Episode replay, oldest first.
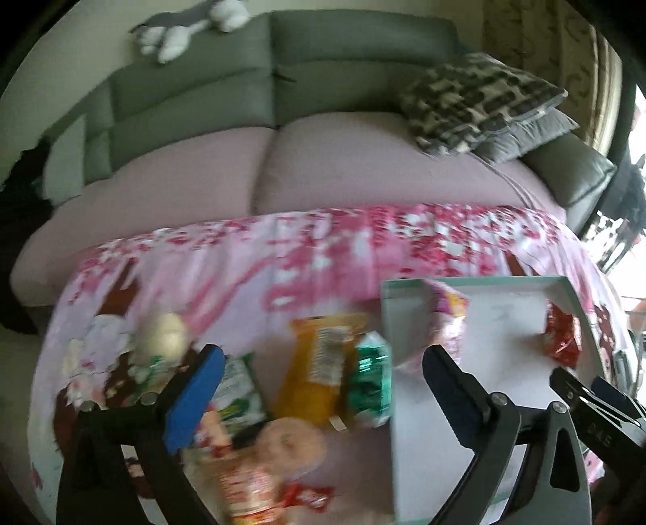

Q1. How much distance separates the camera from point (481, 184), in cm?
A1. approximately 40.0 cm

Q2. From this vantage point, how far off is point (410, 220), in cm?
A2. approximately 33.8 cm

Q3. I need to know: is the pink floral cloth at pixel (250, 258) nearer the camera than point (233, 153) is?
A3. yes

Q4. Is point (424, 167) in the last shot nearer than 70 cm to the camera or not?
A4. yes

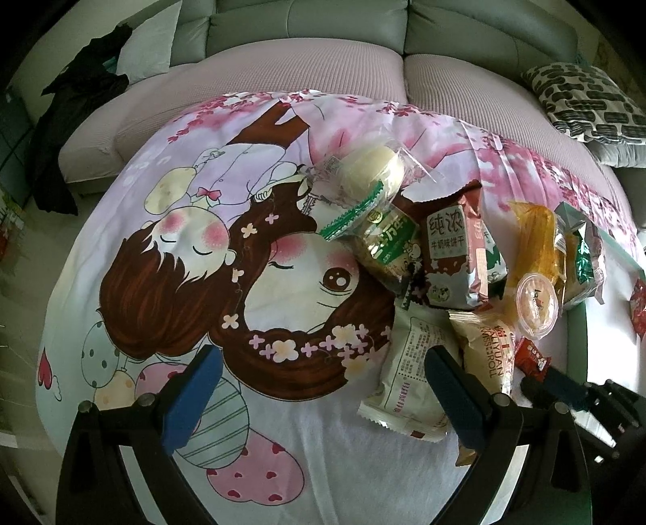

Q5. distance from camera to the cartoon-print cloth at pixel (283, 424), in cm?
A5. approximately 13.7 cm

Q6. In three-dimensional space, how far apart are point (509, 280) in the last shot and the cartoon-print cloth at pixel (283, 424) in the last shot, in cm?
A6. approximately 20.3 cm

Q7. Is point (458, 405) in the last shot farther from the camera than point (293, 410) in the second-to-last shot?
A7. no

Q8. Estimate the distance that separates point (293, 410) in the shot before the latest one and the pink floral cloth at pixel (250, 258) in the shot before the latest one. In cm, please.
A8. approximately 19.9 cm

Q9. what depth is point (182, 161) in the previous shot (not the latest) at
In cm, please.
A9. approximately 57.1 cm

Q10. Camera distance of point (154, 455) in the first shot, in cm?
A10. approximately 4.3 cm

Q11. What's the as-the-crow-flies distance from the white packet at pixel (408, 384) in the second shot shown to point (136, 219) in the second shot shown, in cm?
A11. approximately 28.5 cm

